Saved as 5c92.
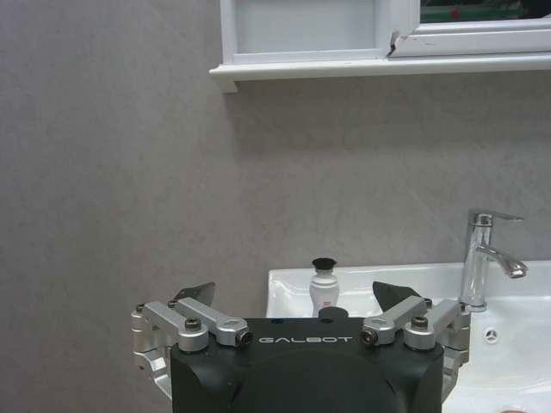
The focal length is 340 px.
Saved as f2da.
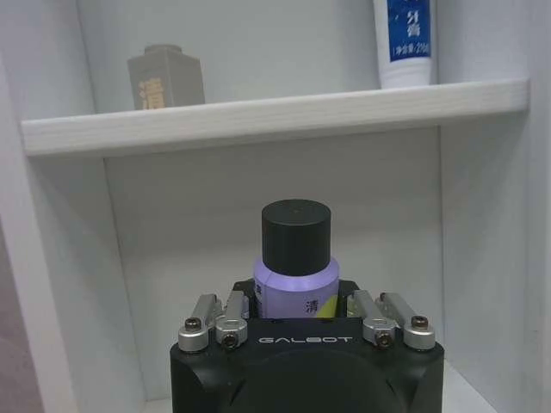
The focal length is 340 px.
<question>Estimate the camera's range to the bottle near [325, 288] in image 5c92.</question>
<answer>about 47.7 cm</answer>
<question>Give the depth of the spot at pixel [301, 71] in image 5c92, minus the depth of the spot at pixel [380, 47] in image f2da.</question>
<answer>31.9 cm</answer>
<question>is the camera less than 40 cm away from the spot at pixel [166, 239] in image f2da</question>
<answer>yep</answer>
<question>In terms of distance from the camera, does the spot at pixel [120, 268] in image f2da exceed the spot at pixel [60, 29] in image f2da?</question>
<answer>yep</answer>
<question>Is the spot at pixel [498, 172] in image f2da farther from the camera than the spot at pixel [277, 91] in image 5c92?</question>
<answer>nope</answer>
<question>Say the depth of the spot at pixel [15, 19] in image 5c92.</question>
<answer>about 65.1 cm</answer>
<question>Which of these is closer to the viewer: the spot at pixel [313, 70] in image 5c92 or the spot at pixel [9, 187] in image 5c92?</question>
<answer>the spot at pixel [313, 70] in image 5c92</answer>
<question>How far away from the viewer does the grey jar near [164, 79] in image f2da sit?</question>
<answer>about 20.1 cm</answer>
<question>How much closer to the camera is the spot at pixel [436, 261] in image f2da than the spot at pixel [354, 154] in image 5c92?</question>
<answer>38.4 cm</answer>
